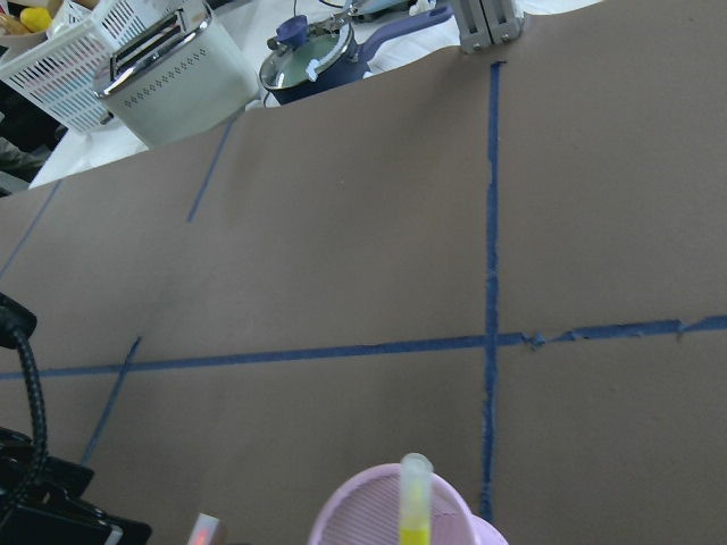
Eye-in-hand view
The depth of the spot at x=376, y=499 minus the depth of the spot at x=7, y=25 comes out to -33.7 inches.
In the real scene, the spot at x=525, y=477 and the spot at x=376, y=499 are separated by 4.3 inches, point to point.
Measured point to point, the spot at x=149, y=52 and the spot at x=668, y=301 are 34.5 inches apart.
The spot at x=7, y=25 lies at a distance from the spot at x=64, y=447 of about 40.9 inches.
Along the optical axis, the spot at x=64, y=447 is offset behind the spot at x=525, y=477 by 8.4 inches.
